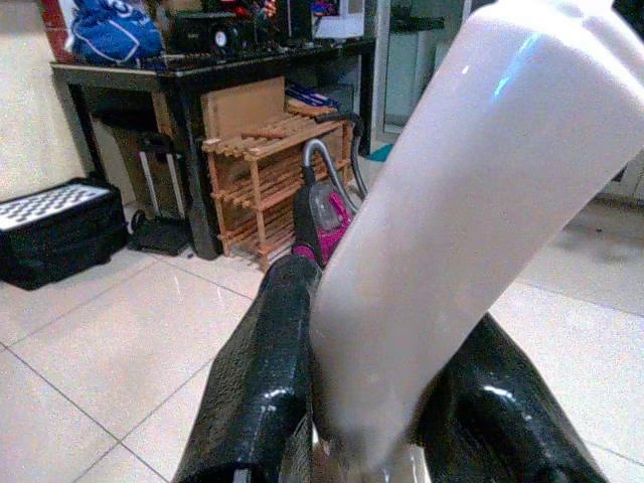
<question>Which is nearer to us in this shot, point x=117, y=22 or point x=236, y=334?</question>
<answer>Point x=236, y=334</answer>
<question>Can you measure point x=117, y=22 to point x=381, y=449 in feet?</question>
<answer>Roughly 5.4 feet</answer>
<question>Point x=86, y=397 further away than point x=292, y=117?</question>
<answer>No</answer>
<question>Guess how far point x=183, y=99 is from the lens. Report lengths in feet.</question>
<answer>Roughly 4.1 feet</answer>
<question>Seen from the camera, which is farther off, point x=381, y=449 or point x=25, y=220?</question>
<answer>Point x=25, y=220</answer>
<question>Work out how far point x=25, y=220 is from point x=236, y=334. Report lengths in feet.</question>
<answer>Roughly 5.3 feet</answer>
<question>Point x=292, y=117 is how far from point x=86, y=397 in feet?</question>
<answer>Roughly 3.7 feet</answer>
